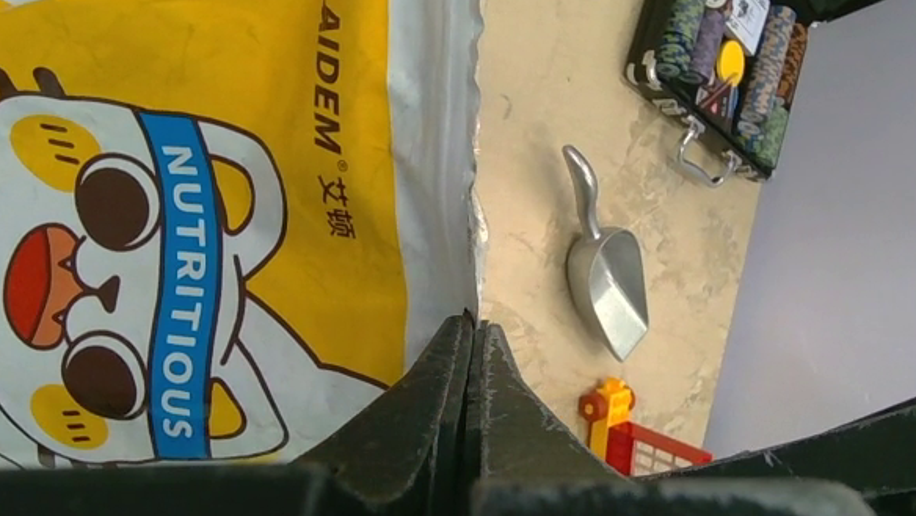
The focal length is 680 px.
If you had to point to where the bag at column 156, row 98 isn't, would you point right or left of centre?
right
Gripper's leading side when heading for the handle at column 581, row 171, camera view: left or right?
right
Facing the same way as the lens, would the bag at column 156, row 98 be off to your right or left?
left
